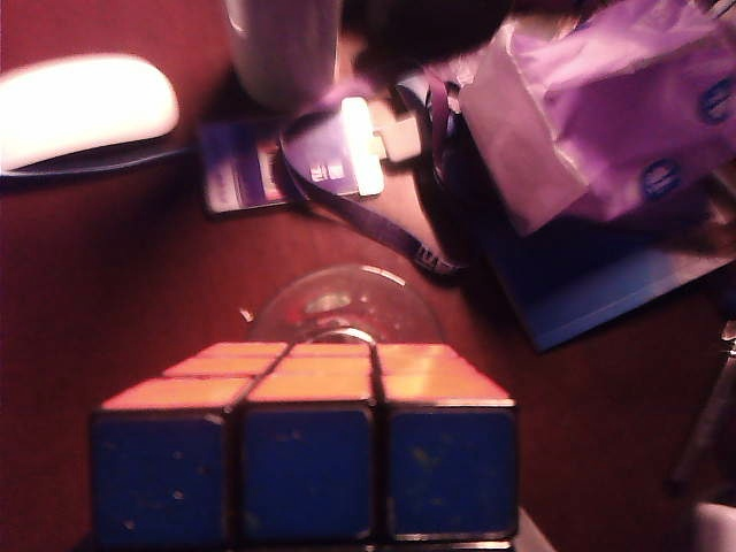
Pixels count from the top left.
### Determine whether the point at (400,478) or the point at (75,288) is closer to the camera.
point at (400,478)

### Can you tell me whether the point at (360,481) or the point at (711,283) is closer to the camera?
point at (360,481)

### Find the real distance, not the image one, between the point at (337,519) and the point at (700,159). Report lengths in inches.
11.4

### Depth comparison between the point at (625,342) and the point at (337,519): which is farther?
point at (625,342)

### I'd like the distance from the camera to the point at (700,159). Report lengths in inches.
11.0

